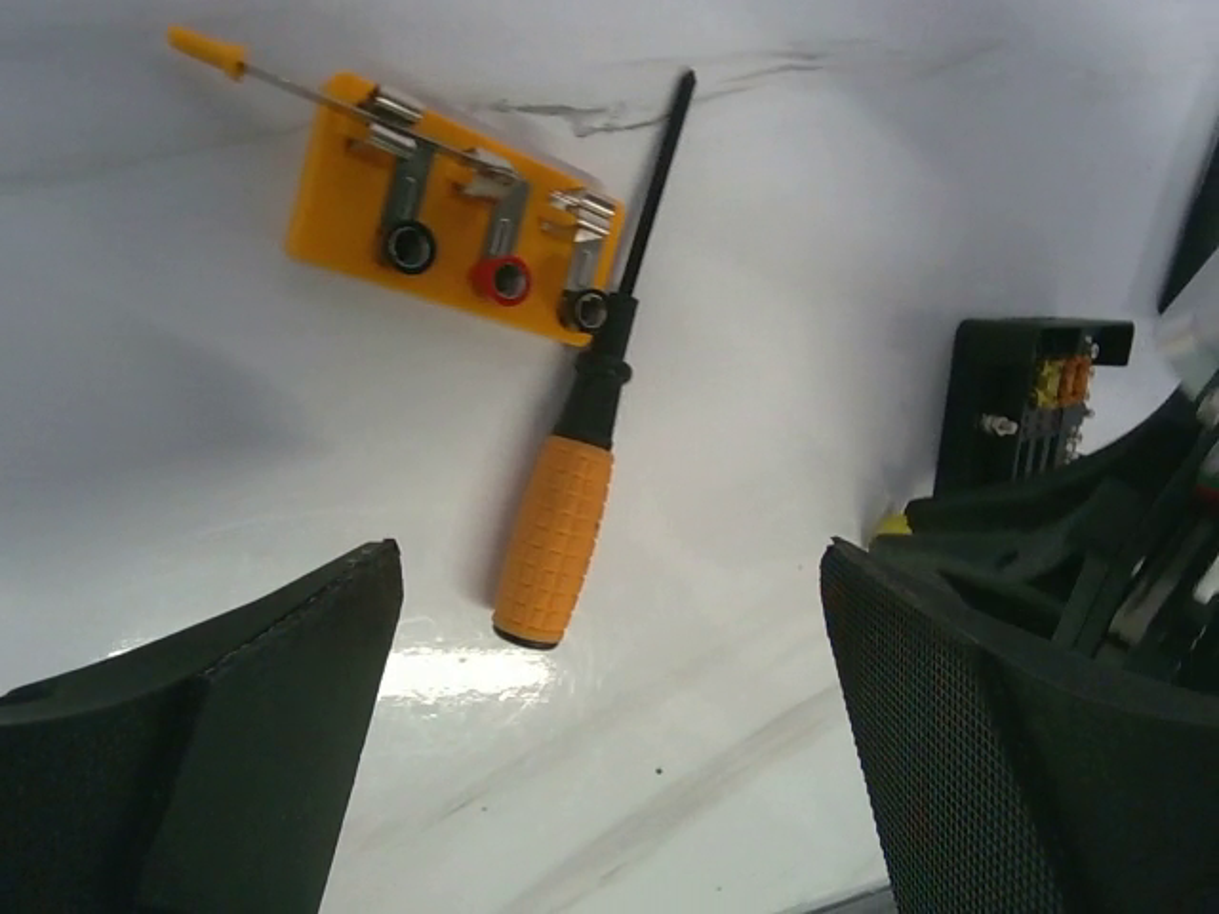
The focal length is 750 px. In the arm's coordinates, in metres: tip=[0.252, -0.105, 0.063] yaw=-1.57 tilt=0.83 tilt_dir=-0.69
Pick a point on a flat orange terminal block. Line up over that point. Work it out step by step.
Flat orange terminal block: pixel (458, 212)
Spot straight below the gripper: (459, 480)
Error right in the picture ≈ 0.000 m
Error up in the picture ≈ 0.067 m
Picture right, in the arm's axes = (cos(yaw), sin(yaw)) = (cos(-1.57), sin(-1.57)) = (0.001, -1.000)
Picture up, in the arm's axes = (-sin(yaw), cos(yaw)) = (1.000, 0.001)
Move = error right * picture right + error up * picture up = 0.000 * (0.001, -1.000) + 0.067 * (1.000, 0.001) = (0.067, 0.000) m
Goal = tip + move = (0.252, -0.105) + (0.067, 0.000) = (0.319, -0.105) m
Length of the move = sqrt(0.067^2 + 0.000^2) = 0.067 m
Already lined up (within 0.02 m)? 0.067 >= 0.02, so no
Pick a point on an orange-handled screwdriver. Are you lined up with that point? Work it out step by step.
Orange-handled screwdriver: pixel (557, 543)
Spot straight below the gripper: (459, 480)
Error right in the picture ≈ 0.018 m
Error up in the picture ≈ -0.015 m
Picture right, in the arm's axes = (cos(yaw), sin(yaw)) = (cos(-1.57), sin(-1.57)) = (0.001, -1.000)
Picture up, in the arm's axes = (-sin(yaw), cos(yaw)) = (1.000, 0.001)
Move = error right * picture right + error up * picture up = 0.018 * (0.001, -1.000) + (-0.015) * (1.000, 0.001) = (-0.015, -0.018) m
Goal = tip + move = (0.252, -0.105) + (-0.015, -0.018) = (0.237, -0.123) m
Length of the move = sqrt((-0.015)^2 + (-0.018)^2) = 0.023 m
Lined up (within 0.02 m)? 0.023 >= 0.02, so no
